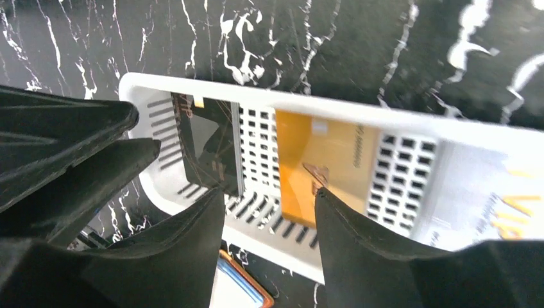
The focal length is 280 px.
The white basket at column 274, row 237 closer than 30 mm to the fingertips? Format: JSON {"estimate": false}
